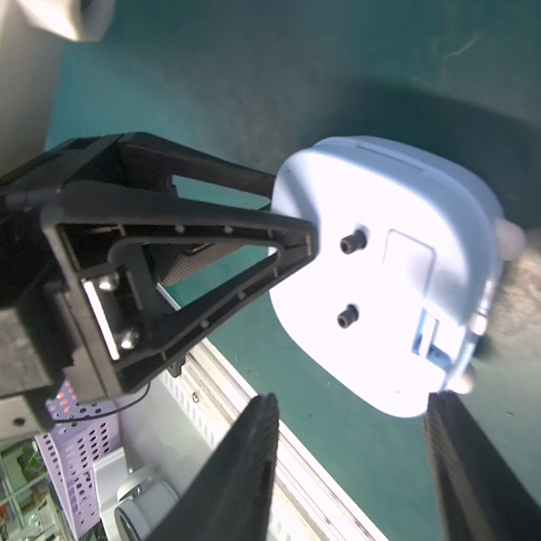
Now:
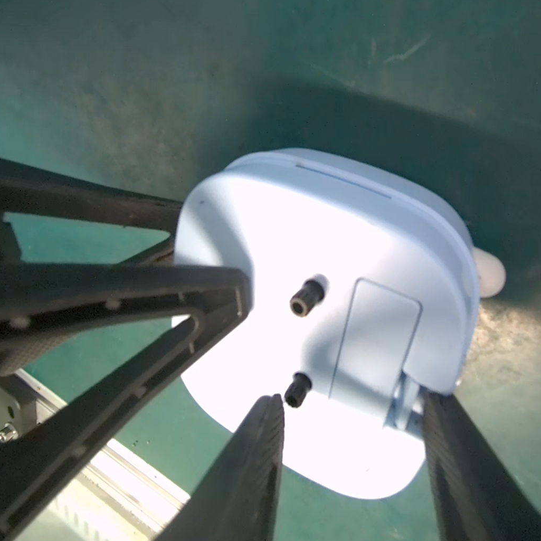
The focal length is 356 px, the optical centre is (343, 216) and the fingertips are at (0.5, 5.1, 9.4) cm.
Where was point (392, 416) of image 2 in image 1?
[416, 346]
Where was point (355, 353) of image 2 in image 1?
[389, 290]
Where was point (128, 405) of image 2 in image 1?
[234, 302]
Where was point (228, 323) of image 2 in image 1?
[301, 260]
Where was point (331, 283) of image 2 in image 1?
[371, 232]
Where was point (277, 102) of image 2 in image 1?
[358, 99]
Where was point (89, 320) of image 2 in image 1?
[214, 236]
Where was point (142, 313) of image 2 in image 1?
[244, 239]
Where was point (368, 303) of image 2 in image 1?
[397, 249]
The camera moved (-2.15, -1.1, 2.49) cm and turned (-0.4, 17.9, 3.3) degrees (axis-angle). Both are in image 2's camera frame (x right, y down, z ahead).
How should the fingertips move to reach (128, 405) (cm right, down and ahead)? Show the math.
Same point in image 1: (234, 302)
Lens distortion: small
With the camera's turn undone = (234, 302) rotated by (0.4, -17.9, -3.3) degrees = (101, 324)
Shift in y = 324 - 405 = -81 px
Pixels from centre = 324 - 216 = 108 px
Depth = (focal length · move down - pixels from centre · move ahead) / shift = (356 · (-1.1) - 108 · 2.49) / (-81) = (-391.6 - 268.92) / (-81) = -660.52 / (-81) = 8.2 cm
Right of the camera ≈ -5.0 cm
Down from the camera ≈ 4.1 cm
From the fingertips = (right, down, depth) - fingertips = (-5.0, 4.1, 8.2) - (0.5, 5.1, 9.4) = (-5.5, -1.0, -1.2) cm
Between the fingers? no
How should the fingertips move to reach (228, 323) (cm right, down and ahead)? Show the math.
Same point in image 1: (301, 260)
Lens distortion: small
With the camera's turn undone = (301, 260) rotated by (0.4, -17.9, -3.3) degrees = (183, 267)
Shift in y = 267 - 323 = -56 px
Pixels from centre = 267 - 216 = 51 px
Depth = (focal length · move down - pixels from centre · move ahead) / shift = (356 · (-1.1) - 51 · 2.49) / (-56) = (-391.6 - 126.99) / (-56) = -518.59 / (-56) = 9.3 cm
Right of the camera ≈ -3.0 cm
Down from the camera ≈ 2.6 cm
From the fingertips = (right, down, depth) - fingertips = (-3.0, 2.6, 9.3) - (0.5, 5.1, 9.4) = (-3.5, -2.5, -0.1) cm
Between the fingers? no
